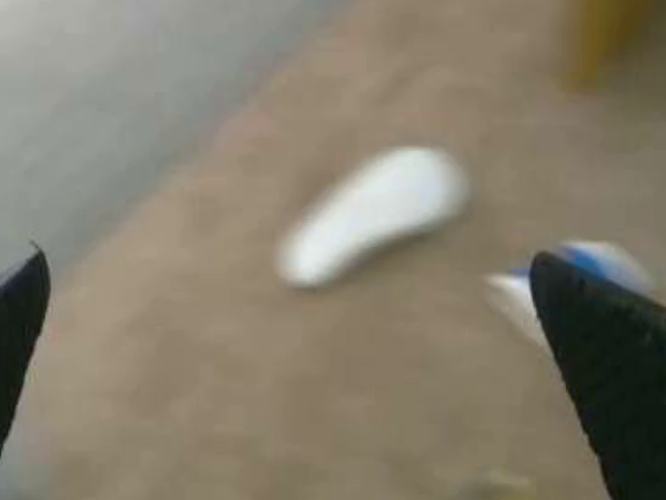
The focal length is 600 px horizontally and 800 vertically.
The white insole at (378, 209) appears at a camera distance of eighty-one centimetres.
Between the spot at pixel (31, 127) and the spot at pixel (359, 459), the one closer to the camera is the spot at pixel (359, 459).
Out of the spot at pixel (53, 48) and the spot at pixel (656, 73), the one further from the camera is the spot at pixel (53, 48).
